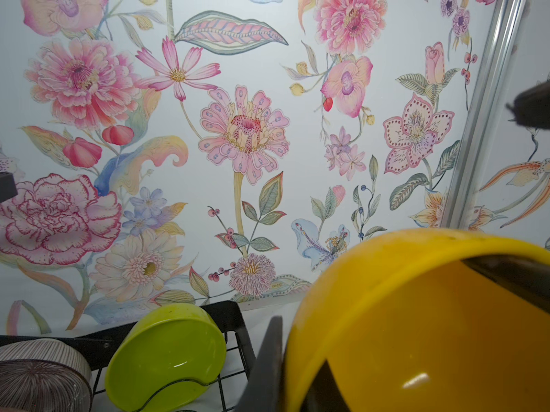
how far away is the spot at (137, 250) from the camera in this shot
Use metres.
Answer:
approx. 0.405 metres
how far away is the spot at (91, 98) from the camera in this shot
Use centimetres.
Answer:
approx. 33.3 centimetres
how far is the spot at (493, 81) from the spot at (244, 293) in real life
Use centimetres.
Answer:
approx. 64.3 centimetres
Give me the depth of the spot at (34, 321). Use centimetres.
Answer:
approx. 39.3 centimetres
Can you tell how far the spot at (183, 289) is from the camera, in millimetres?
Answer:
approx. 441 millimetres
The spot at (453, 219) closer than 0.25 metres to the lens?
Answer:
no
